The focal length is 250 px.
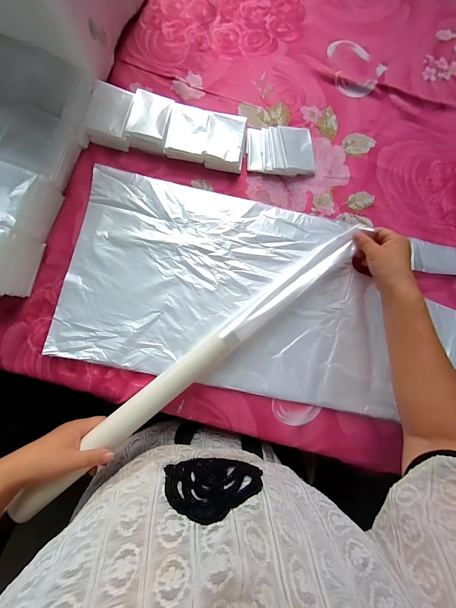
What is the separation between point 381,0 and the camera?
0.50 metres

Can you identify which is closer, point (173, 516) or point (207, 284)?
point (173, 516)

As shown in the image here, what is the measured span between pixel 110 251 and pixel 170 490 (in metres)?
0.34

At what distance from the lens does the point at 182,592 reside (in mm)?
173

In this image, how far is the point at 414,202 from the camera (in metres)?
0.45

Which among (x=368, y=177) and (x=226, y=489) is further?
(x=368, y=177)

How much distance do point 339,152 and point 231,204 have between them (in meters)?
0.23

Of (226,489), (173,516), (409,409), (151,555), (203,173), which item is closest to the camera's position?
(151,555)

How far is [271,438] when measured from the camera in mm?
389

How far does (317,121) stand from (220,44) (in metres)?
0.23

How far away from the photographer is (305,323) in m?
0.41

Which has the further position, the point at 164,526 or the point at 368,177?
the point at 368,177

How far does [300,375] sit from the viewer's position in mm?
391

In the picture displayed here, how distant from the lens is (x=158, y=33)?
1.510 ft

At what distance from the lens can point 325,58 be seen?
1.574 ft

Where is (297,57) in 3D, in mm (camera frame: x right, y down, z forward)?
(133, -473, 476)

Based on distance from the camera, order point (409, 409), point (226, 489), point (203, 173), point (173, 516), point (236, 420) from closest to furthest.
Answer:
point (173, 516)
point (226, 489)
point (409, 409)
point (236, 420)
point (203, 173)

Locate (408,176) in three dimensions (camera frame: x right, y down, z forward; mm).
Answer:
(335, -236, 459)

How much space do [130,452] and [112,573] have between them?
0.24 metres

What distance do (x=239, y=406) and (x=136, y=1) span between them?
0.73 metres

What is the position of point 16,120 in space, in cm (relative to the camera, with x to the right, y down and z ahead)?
(-30.8, -26.7, 36.1)

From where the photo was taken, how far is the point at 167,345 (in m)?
0.39

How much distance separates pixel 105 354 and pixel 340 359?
14.60 inches
